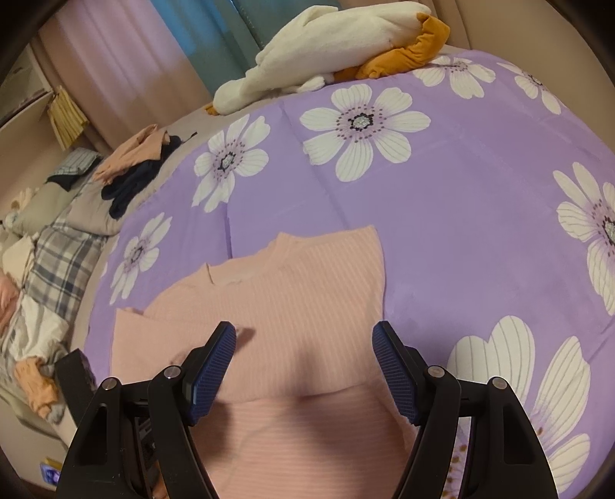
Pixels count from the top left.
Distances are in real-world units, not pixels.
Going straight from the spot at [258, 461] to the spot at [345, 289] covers 18.4 cm.
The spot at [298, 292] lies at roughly 24.3 cm from the camera.
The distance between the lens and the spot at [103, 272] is 53.3 cm.
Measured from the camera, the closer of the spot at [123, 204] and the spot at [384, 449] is the spot at [384, 449].
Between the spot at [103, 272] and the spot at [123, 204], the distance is 23.8 cm.
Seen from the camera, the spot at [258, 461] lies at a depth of 15.3 cm.
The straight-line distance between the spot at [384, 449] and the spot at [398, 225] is 21.9 cm.
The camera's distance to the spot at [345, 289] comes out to 22.4 cm.
